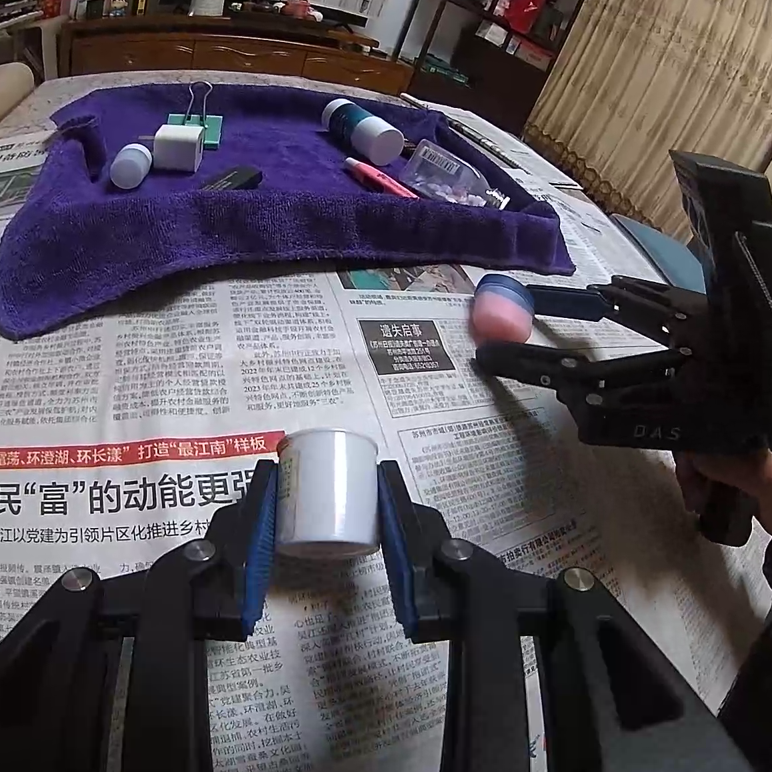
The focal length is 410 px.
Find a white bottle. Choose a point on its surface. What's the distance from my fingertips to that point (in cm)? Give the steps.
Where the fingertips would meet: at (325, 476), depth ≈ 13.1 cm
White bottle: at (330, 493), depth ≈ 9.9 cm
Ahead = object depth − fingertip depth = 9.9 − 13.1 = -3.2 cm
Right of the fingertips ≈ 0.1 cm
Down from the fingertips ≈ -0.4 cm
Straight-line distance = √(ahead² + right² + down²) = √((-3.2)² + 0.1² + (-0.4)²) = 3.2 cm
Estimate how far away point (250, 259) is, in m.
0.182
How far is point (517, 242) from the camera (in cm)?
25.0
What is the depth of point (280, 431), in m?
0.145
